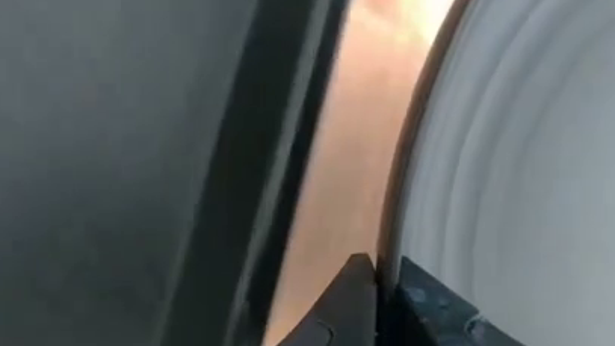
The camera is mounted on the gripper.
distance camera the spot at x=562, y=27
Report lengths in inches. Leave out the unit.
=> 4.7
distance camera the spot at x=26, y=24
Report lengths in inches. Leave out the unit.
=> 5.0
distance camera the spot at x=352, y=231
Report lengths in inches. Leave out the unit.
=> 6.6
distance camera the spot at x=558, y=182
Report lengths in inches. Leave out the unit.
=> 5.2
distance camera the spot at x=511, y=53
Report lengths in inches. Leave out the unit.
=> 4.6
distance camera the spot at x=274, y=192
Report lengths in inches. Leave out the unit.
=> 5.5
